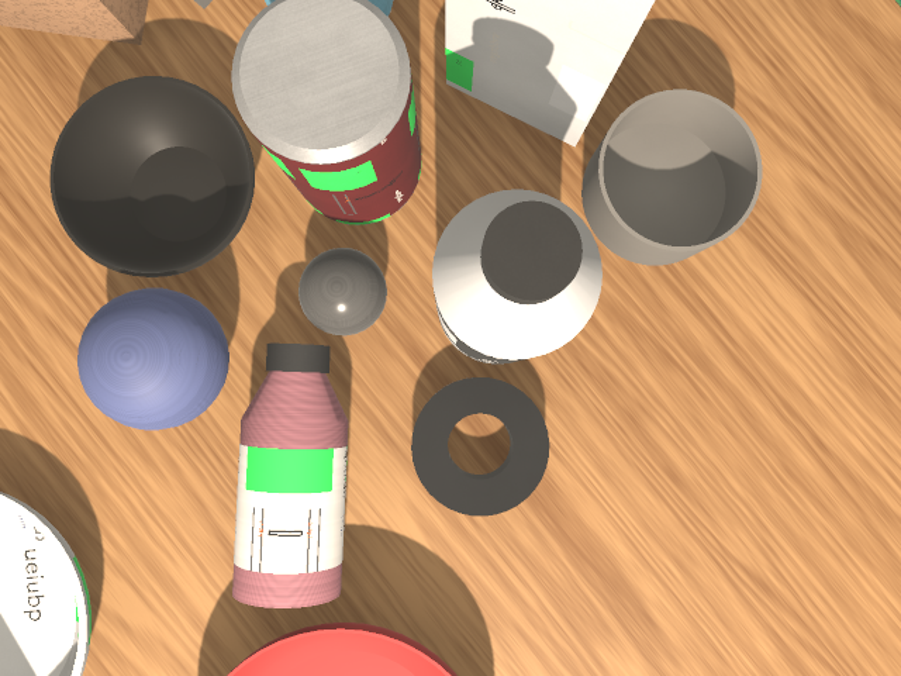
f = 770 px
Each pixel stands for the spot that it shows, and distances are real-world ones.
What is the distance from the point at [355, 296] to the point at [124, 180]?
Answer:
14.3 centimeters
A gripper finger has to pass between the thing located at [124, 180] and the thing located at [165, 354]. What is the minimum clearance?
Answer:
0.5 centimeters
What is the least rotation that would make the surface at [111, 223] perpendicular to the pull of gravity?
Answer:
50 deg
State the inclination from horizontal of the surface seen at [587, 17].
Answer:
90 deg
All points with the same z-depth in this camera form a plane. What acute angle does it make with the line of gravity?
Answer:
87 deg
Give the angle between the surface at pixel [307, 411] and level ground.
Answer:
37 deg
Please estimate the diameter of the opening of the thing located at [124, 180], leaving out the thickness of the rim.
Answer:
9.2 centimeters
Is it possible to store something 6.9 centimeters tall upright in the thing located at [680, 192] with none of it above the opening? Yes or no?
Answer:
no
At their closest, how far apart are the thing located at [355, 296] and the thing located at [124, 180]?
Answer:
3.5 centimeters
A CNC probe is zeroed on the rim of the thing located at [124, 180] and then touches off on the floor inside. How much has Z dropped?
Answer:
3.6 centimeters
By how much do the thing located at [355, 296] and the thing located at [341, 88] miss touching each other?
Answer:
1.5 centimeters
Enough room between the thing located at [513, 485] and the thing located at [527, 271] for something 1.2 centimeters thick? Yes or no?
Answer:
no
